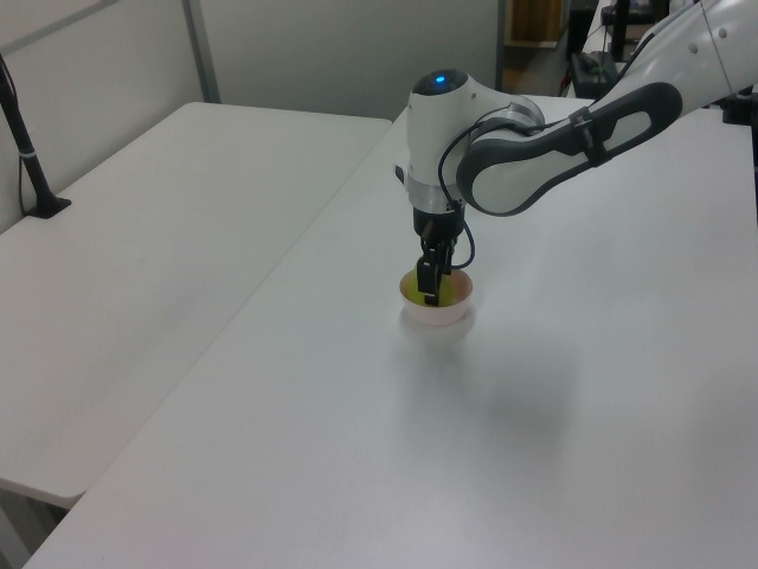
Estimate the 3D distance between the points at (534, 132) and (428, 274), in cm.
25.6
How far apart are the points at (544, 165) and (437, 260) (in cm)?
26.8
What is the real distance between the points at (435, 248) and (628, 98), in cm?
34.9
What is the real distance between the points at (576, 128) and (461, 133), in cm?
16.2
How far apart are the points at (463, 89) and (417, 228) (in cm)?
22.1
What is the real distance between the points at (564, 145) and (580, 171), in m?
0.041
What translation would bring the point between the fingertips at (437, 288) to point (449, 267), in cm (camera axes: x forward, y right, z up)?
1.3, 2.0, 3.4
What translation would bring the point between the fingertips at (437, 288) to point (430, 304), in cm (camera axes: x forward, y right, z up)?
-4.2, -1.4, -2.3
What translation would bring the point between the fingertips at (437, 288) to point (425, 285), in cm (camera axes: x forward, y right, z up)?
-7.2, -2.3, 0.6
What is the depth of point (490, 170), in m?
0.824
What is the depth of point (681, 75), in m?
0.766
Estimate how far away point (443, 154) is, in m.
0.917
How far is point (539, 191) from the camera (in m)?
0.839
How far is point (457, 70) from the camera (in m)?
0.901
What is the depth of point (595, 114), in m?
0.786
